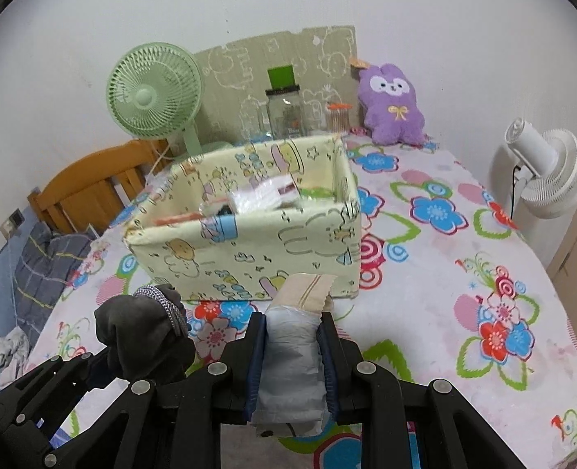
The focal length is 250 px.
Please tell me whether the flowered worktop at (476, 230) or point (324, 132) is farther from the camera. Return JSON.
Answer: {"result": "point (324, 132)"}
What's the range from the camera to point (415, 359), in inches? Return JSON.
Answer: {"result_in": 6}
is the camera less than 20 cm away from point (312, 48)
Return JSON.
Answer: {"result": false}
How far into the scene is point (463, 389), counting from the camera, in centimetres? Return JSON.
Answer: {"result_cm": 12}
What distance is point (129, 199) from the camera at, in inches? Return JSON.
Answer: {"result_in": 31}
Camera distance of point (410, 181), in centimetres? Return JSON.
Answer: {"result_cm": 35}
